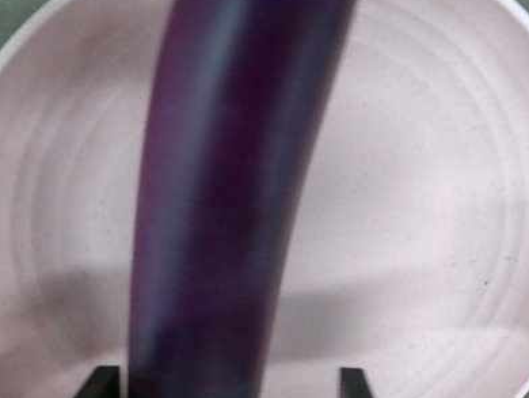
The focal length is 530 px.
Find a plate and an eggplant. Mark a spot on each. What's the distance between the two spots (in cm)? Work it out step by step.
Plate: at (463, 173), depth ~ 16.9 cm
Eggplant: at (233, 201), depth ~ 11.9 cm
Difference across the image ~ 7.1 cm
Depth difference = 16.9 - 11.9 = 5.0 cm
Straight-line distance = sqrt(difference across the image**2 + depth difference**2) = sqrt(7.1**2 + 5.0**2) = 8.7 cm
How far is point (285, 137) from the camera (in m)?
0.12
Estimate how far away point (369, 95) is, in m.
0.16
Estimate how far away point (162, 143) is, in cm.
11.8
